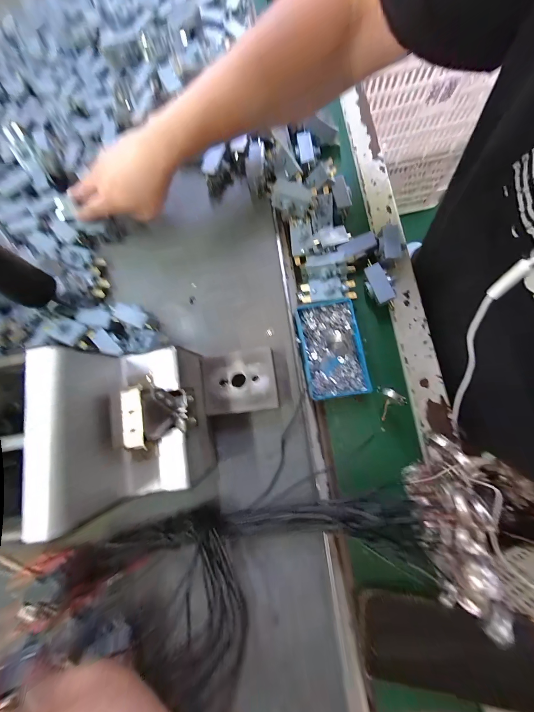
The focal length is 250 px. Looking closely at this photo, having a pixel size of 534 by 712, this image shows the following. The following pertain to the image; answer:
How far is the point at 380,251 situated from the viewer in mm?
323

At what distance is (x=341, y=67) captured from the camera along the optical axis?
23.3cm

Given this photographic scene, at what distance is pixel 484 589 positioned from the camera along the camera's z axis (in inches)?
8.23

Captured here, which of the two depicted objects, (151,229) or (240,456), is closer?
(240,456)

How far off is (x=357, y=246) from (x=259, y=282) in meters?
0.131

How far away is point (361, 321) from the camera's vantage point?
0.335m

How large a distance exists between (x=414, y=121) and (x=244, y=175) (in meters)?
0.649

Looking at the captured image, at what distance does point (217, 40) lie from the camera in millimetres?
338

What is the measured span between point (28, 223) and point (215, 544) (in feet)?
1.564

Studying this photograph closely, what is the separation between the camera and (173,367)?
237mm

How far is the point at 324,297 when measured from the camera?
1.038ft

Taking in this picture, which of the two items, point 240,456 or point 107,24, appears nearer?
point 240,456

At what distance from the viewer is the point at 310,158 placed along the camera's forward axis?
1.132 ft

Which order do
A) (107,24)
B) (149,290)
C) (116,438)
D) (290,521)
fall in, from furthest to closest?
(107,24) → (149,290) → (290,521) → (116,438)

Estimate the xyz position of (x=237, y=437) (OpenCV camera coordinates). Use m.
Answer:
(-0.036, 0.096, 0.303)

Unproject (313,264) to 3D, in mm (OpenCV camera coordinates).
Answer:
(58, -118, 321)

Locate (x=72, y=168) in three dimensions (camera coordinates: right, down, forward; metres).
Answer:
(-0.282, -0.272, 0.346)

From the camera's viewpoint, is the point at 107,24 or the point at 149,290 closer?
the point at 149,290

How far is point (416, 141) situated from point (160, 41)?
0.715 metres

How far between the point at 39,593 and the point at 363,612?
13.03 inches

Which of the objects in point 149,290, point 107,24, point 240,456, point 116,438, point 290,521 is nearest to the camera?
point 116,438

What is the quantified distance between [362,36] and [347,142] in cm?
14.7

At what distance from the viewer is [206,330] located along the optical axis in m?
0.322
